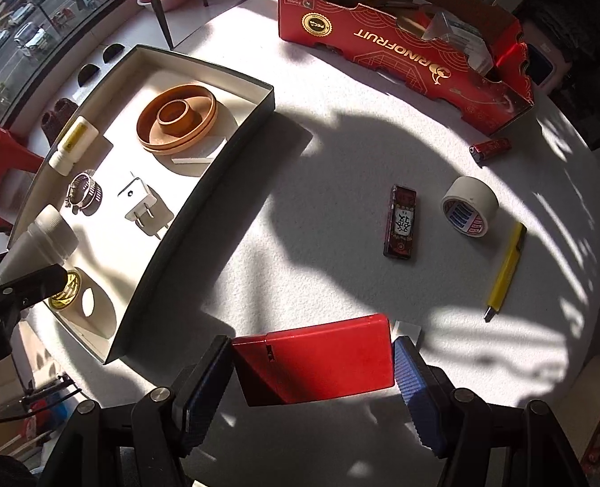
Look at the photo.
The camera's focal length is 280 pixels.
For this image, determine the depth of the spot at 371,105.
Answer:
approximately 10.4 inches
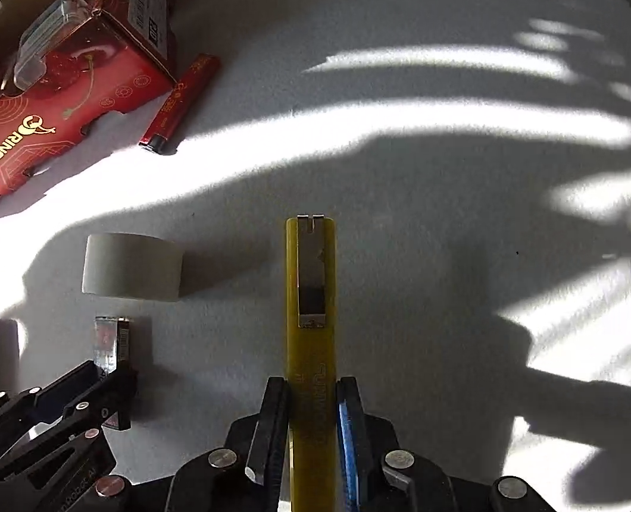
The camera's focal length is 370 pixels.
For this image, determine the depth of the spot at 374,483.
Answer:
approximately 2.8 inches
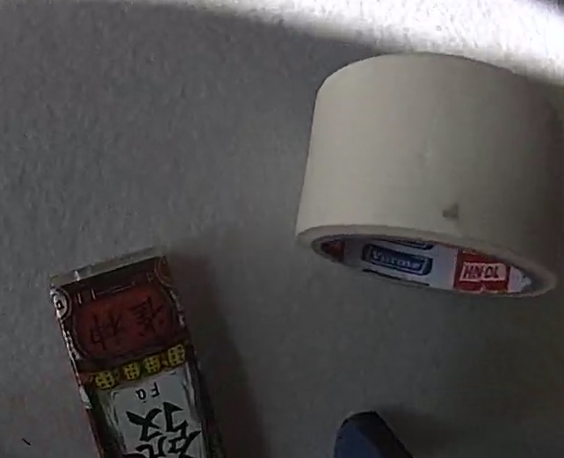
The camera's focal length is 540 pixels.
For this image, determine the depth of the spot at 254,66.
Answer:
approximately 4.8 inches
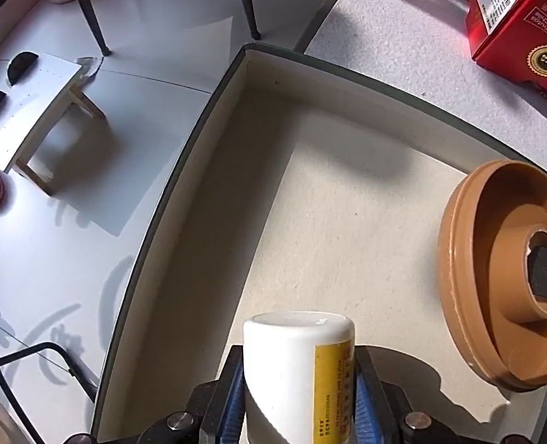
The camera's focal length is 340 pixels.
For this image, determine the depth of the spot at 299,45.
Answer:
approximately 7.9 inches
